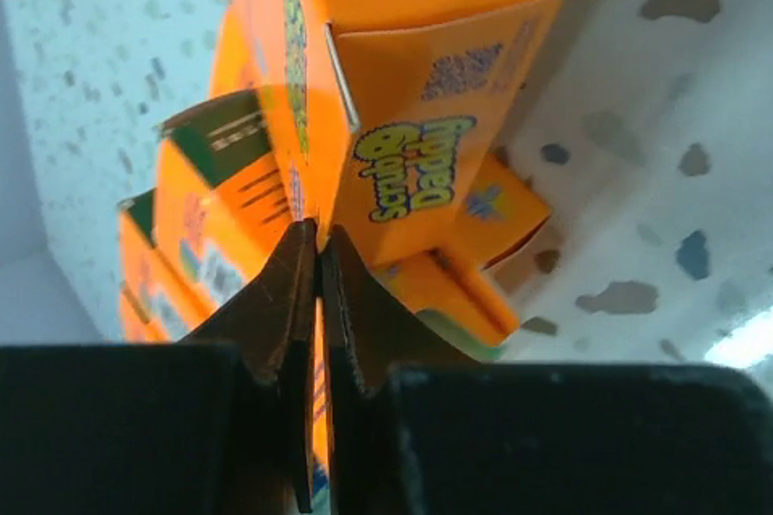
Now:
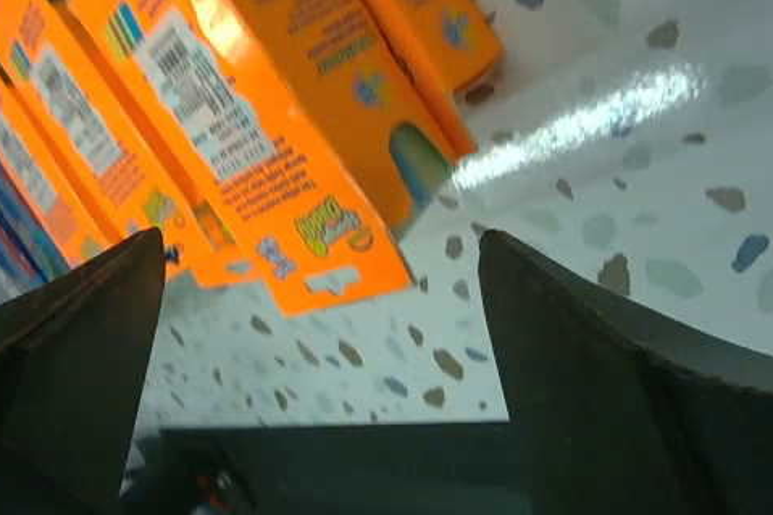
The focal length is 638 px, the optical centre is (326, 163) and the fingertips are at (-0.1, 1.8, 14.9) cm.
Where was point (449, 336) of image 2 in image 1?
out of view
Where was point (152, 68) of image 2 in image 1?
[212, 289]
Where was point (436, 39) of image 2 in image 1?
[461, 216]
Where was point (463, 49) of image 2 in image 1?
[496, 219]
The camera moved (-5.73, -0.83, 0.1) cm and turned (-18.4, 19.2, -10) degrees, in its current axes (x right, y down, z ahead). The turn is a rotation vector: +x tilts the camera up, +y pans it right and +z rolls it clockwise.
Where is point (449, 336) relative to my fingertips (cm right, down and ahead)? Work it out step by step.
Same point in image 1: out of view, so can't triangulate
Estimated depth ~ 30.7 cm
Right of the camera = (x - centre x) * depth / focal length = (449 - 326) * 30.7 / 638 = 5.9 cm
Down from the camera = (y - centre y) * depth / focal length = (336 - 163) * 30.7 / 638 = 8.3 cm
Offset = (right, down, depth) - fingertips = (5.9, 8.3, 30.7) - (-0.1, 1.8, 14.9) = (6.0, 6.5, 15.8) cm
Would the fingertips close on that exact spot? no
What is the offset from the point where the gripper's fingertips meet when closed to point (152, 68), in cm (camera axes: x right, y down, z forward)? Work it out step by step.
Same point in image 1: (212, 289)
Lens distortion: small
Corrected for the turn = (212, 289) rotated by (18.4, -19.2, 10) degrees = (-36, 39)
Shift in x = -36 - 152 = -188 px
Pixels from centre = -36 - 326 = -362 px
Depth = (focal length * move right - pixels from centre * move ahead) / shift = (638 * (-5.73) - (-362) * 0.1) / (-188) = (-3655.74 - (-36.2)) / (-188) = -3619.54 / (-188) = 19.3 cm
Right of the camera = (x - centre x) * depth / focal length = (152 - 326) * 19.3 / 638 = -5.3 cm
Down from the camera = (y - centre y) * depth / focal length = (68 - 163) * 19.3 / 638 = -2.9 cm
Offset = (right, down, depth) - fingertips = (-5.3, -2.9, 19.3) - (-0.1, 1.8, 14.9) = (-5.2, -4.7, 4.4) cm
Would the fingertips close on that exact spot? no
